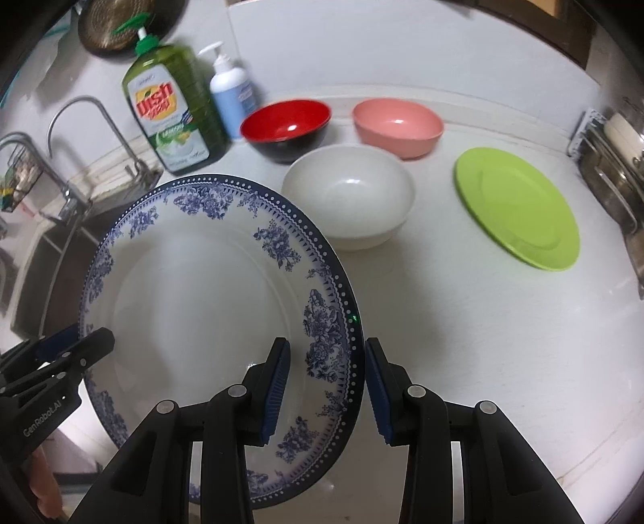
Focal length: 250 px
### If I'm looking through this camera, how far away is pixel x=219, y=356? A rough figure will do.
About 12cm from the camera.

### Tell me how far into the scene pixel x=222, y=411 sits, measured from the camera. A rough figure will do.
Maybe 6cm.

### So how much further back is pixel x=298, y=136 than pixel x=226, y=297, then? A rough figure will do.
Around 10cm deeper.

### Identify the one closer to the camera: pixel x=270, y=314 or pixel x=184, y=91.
Pixel x=270, y=314 is closer to the camera.

